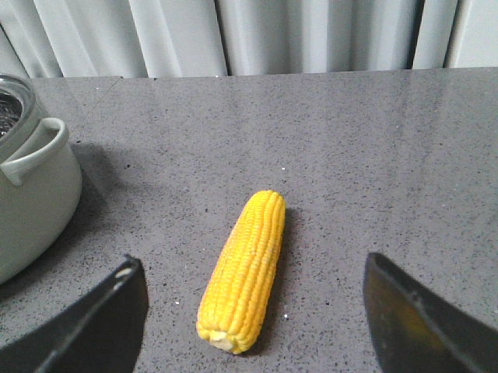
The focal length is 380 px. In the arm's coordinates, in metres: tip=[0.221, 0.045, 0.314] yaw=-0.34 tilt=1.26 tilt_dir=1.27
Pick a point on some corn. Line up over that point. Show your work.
Corn: at (232, 310)
Spot straight below the gripper: below the picture
Gap right in the picture ≈ -0.035 m
Gap up in the picture ≈ 0.086 m
Picture right, in the arm's axes = (cos(yaw), sin(yaw)) = (cos(-0.34), sin(-0.34)) = (0.943, -0.333)
Picture up, in the arm's axes = (-sin(yaw), cos(yaw)) = (0.333, 0.943)
Move = gap right · picture right + gap up · picture up = -0.035 · (0.943, -0.333) + 0.086 · (0.333, 0.943) = (-0.004, 0.093) m
Goal = tip + move = (0.221, 0.045) + (-0.004, 0.093) = (0.217, 0.138) m
Length of the move = √((-0.004)² + 0.093²) = 0.093 m
Lined up to begin with (within 0.02 m)? 0.093 ≥ 0.02, so no
